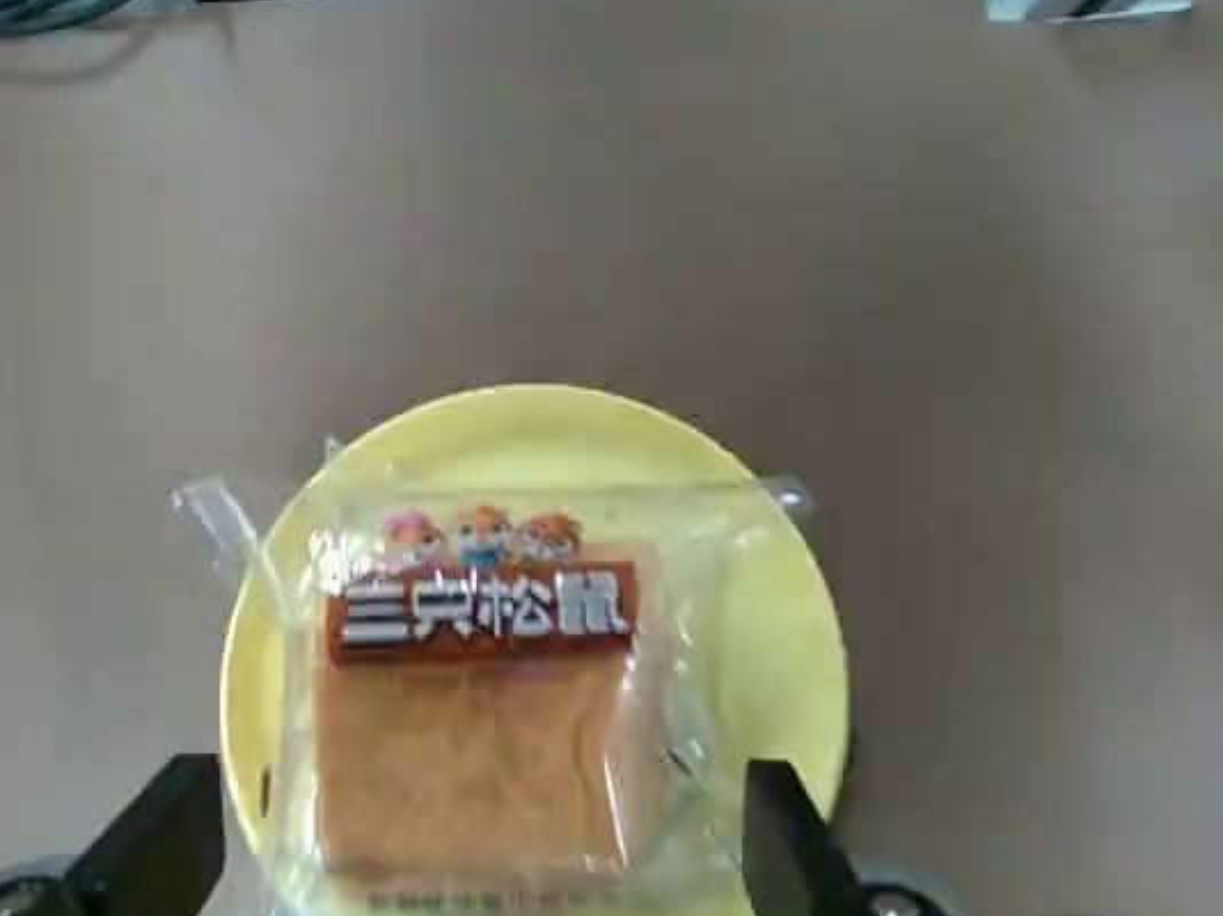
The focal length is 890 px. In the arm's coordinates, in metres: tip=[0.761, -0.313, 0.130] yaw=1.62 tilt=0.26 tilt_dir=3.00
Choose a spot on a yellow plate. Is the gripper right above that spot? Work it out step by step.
Yellow plate: at (509, 436)
Spot straight below the gripper: (493, 724)
Error right in the picture ≈ 0.004 m
Error up in the picture ≈ 0.080 m
Picture right, in the arm's axes = (cos(yaw), sin(yaw)) = (cos(1.62), sin(1.62)) = (-0.049, 0.999)
Picture up, in the arm's axes = (-sin(yaw), cos(yaw)) = (-0.999, -0.049)
Move = error right × picture right + error up × picture up = 0.004 × (-0.049, 0.999) + 0.080 × (-0.999, -0.049) = (-0.080, 0.000) m
New position = tip + move = (0.761, -0.313) + (-0.080, 0.000) = (0.681, -0.313) m
Distance to move = √((-0.080)² + 0.000²) = 0.080 m
Lined up (within 0.02 m)? 0.080 ≥ 0.02, so no
